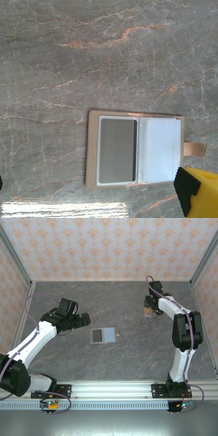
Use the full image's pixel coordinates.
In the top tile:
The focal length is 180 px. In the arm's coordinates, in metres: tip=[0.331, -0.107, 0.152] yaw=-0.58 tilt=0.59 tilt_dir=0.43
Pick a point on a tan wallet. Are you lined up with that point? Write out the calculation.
Tan wallet: at (135, 150)
Going straight down, the gripper lands at: (52, 141)
Offset right in the image ≈ 0.117 m
Offset up in the image ≈ -0.019 m
Image right, in the arm's axes = (cos(yaw), sin(yaw)) = (cos(-0.58), sin(-0.58)) = (0.836, -0.548)
Image up, in the arm's axes = (-sin(yaw), cos(yaw)) = (0.548, 0.836)
Move = offset right * image right + offset up * image up = 0.117 * (0.836, -0.548) + (-0.019) * (0.548, 0.836) = (0.087, -0.080) m
New position = tip + move = (0.331, -0.107) + (0.087, -0.080) = (0.418, -0.187) m
Length of the move = sqrt(0.087^2 + (-0.080)^2) = 0.118 m
Lined up (within 0.02 m)? 0.118 >= 0.02, so no
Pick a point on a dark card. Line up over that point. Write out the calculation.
Dark card: at (117, 151)
Going straight down, the gripper lands at: (52, 141)
Offset right in the image ≈ 0.090 m
Offset up in the image ≈ -0.019 m
Image right, in the arm's axes = (cos(yaw), sin(yaw)) = (cos(-0.58), sin(-0.58)) = (0.836, -0.548)
Image up, in the arm's axes = (-sin(yaw), cos(yaw)) = (0.548, 0.836)
Move = offset right * image right + offset up * image up = 0.090 * (0.836, -0.548) + (-0.019) * (0.548, 0.836) = (0.065, -0.065) m
New position = tip + move = (0.331, -0.107) + (0.065, -0.065) = (0.396, -0.172) m
Length of the move = sqrt(0.065^2 + (-0.065)^2) = 0.092 m
Lined up before the move (within 0.02 m)? 0.092 >= 0.02, so no
